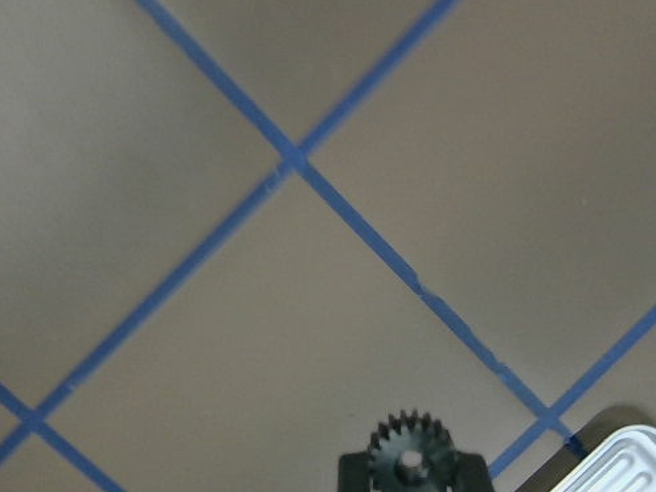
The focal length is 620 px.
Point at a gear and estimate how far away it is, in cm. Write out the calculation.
Pixel: (410, 450)
Edges: (369, 459), (455, 459)
Size in the image = 455 - 369 = 86 px
Real size: about 2.1 cm
Depth = focal length * real size / size in the image = 620 * 2.1 / 86 = 15.1 cm
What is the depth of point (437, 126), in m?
0.384
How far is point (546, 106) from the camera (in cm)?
38.6
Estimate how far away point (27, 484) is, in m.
0.404
